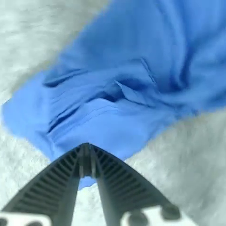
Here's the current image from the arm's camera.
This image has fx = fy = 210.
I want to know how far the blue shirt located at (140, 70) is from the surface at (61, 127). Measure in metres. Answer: 0.094 metres
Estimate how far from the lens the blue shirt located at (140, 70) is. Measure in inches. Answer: 8.0 inches
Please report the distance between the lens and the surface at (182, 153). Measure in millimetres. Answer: 234 millimetres
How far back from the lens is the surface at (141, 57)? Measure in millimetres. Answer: 207 millimetres
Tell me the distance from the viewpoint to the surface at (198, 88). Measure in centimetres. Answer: 18.9 centimetres
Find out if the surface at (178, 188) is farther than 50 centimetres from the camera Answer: no
